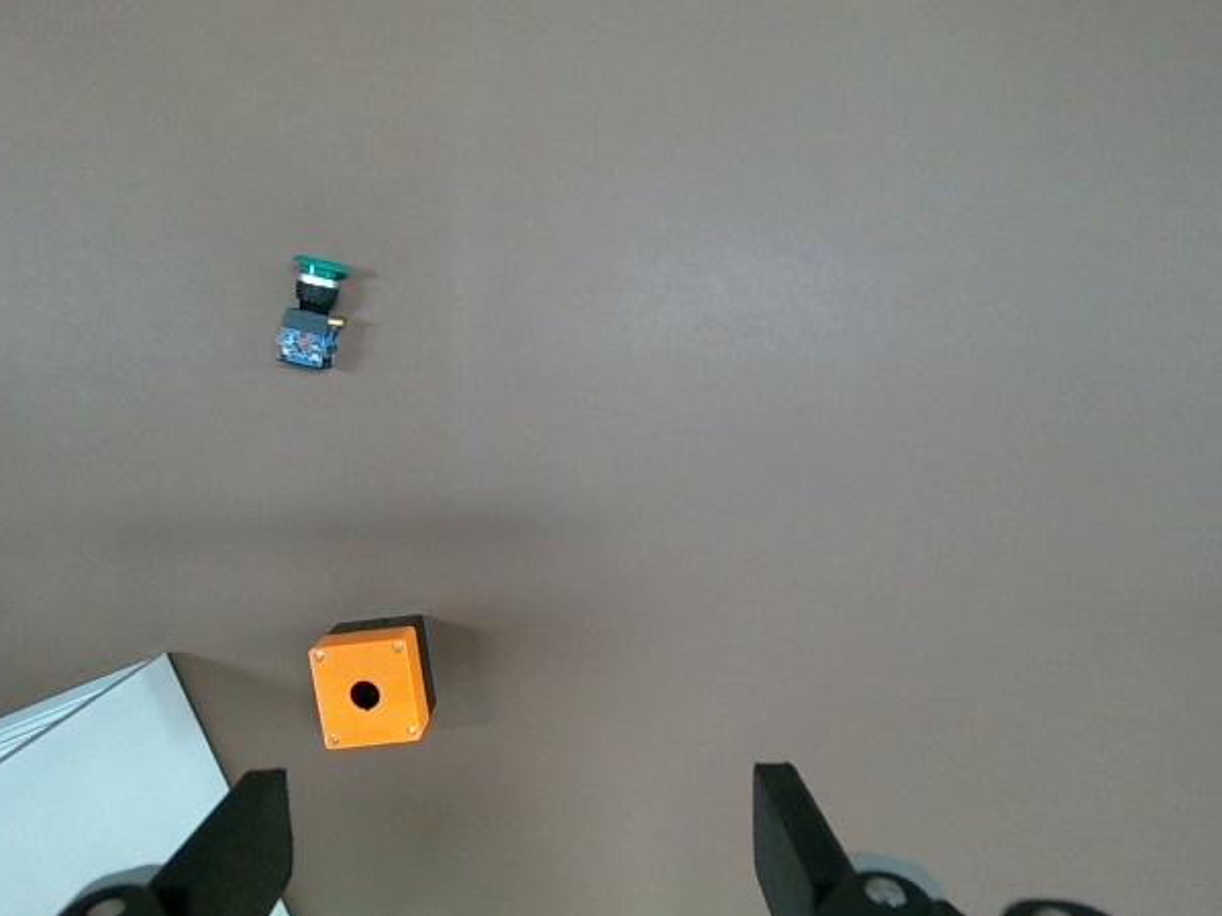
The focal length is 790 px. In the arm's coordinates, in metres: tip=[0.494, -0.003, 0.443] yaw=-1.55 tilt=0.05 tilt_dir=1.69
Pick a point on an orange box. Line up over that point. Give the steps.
Orange box: pixel (372, 674)
Spot straight below the gripper: (581, 499)
Error right in the picture ≈ -0.150 m
Error up in the picture ≈ -0.117 m
Picture right, in the arm's axes = (cos(yaw), sin(yaw)) = (cos(-1.55), sin(-1.55)) = (0.021, -1.000)
Picture up, in the arm's axes = (-sin(yaw), cos(yaw)) = (1.000, 0.021)
Move = error right · picture right + error up · picture up = -0.150 · (0.021, -1.000) + (-0.117) · (1.000, 0.021) = (-0.120, 0.148) m
Target = tip + move = (0.494, -0.003) + (-0.120, 0.148) = (0.374, 0.145) m
Length of the move = √((-0.120)² + 0.148²) = 0.191 m
Lined up already (within 0.02 m)? 0.191 ≥ 0.02, so no
